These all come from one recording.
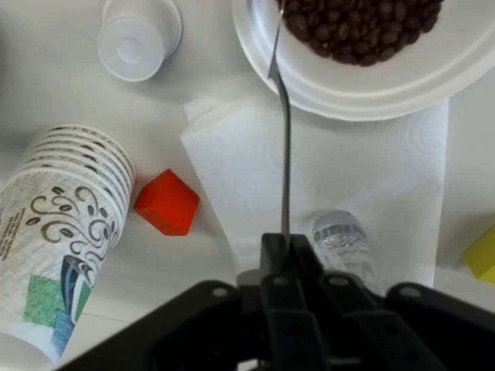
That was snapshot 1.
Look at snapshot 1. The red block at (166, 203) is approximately 50mm in width.
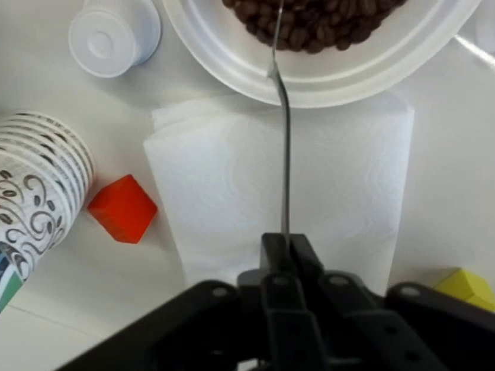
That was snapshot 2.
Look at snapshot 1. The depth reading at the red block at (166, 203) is 346mm.
